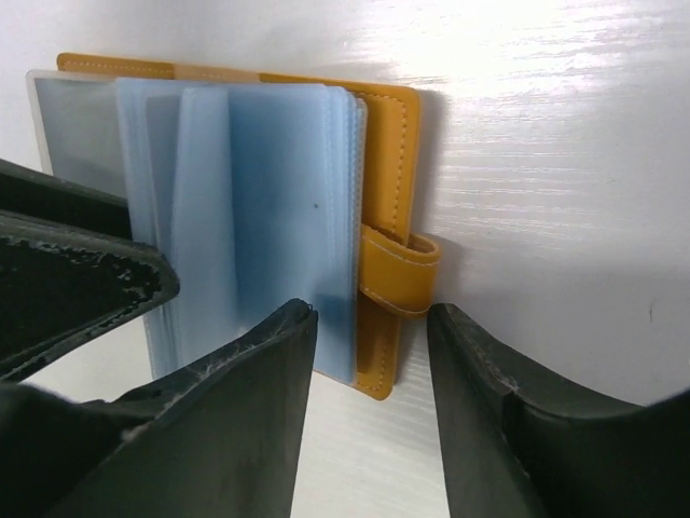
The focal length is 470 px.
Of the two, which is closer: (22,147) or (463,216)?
(463,216)

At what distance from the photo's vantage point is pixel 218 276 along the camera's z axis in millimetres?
152

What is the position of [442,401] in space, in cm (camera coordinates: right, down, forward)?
(2.4, 3.5, 11.4)

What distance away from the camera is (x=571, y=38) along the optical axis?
0.370 ft

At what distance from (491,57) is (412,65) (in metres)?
0.023

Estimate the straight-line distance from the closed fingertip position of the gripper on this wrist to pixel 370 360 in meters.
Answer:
0.021

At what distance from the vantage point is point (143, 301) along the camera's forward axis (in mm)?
127

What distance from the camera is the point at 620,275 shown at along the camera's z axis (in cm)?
12.2

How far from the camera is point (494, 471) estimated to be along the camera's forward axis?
0.065 metres

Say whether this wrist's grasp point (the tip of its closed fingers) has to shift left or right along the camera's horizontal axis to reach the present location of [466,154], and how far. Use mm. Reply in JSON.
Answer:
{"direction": "right", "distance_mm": 27}

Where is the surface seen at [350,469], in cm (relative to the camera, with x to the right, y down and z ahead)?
(0.3, 8.7, 19.2)

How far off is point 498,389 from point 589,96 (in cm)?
8.3

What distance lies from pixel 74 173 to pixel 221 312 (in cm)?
8.2

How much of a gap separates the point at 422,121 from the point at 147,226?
8.3 cm

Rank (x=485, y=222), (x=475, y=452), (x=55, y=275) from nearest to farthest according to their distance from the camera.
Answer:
(x=475, y=452), (x=55, y=275), (x=485, y=222)

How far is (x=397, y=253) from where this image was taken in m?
0.134

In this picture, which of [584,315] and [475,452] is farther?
[584,315]

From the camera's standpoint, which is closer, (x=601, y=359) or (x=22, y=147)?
(x=601, y=359)

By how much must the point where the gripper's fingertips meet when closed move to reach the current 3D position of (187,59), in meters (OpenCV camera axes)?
(-0.067, -0.092, 0.028)

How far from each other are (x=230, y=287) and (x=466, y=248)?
0.258 ft

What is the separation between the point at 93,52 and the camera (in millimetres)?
202

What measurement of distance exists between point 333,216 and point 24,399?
0.105 meters

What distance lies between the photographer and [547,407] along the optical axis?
0.210 feet

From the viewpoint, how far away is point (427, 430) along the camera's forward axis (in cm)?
16.8

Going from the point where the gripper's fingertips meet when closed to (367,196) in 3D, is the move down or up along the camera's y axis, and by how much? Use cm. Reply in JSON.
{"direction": "up", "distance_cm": 3.6}

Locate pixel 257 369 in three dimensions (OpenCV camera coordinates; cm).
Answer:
(-1.7, 2.2, 9.3)

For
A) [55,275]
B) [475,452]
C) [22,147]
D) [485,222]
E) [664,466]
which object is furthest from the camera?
[22,147]
